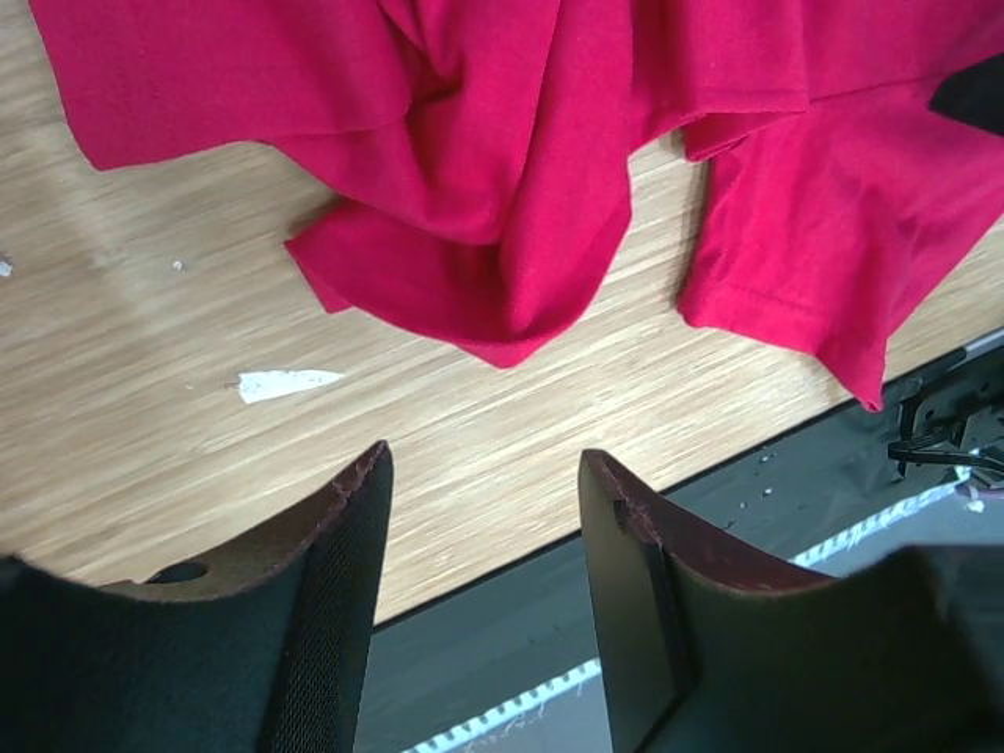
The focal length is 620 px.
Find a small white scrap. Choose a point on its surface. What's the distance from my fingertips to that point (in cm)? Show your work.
Where the fingertips would meet: at (489, 455), depth: about 14.9 cm
Small white scrap: at (287, 383), depth: about 22.1 cm
Forward = object depth - fingertip depth = 22.1 - 14.9 = 7.2 cm
Right of the fingertips: about -7.4 cm
Down from the fingertips: about -1.7 cm
Total distance = sqrt(forward^2 + right^2 + down^2) = sqrt(7.2^2 + (-7.4)^2 + (-1.7)^2) = 10.5 cm
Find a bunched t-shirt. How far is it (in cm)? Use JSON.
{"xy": [502, 189], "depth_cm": 18.0}
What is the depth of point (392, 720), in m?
0.338
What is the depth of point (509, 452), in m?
0.273
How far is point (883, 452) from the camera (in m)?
0.370
